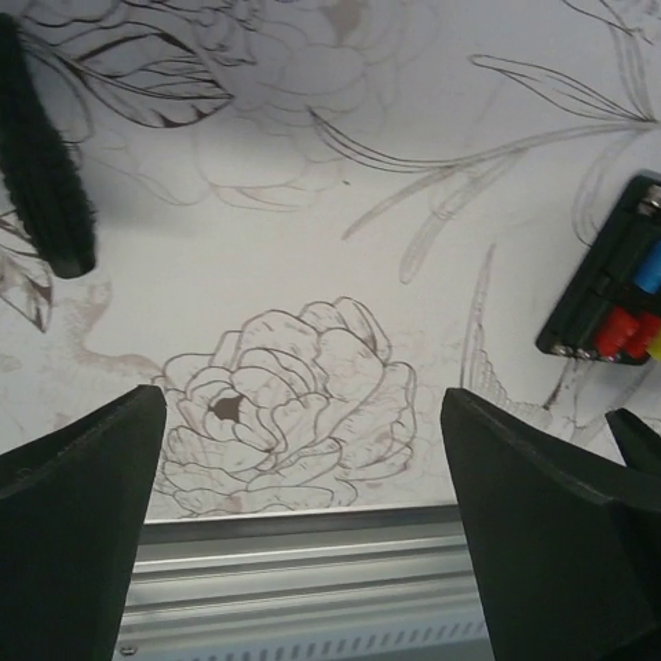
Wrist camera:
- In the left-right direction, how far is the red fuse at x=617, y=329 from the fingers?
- Right 0.137m
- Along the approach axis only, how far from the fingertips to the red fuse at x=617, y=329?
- 0.063m
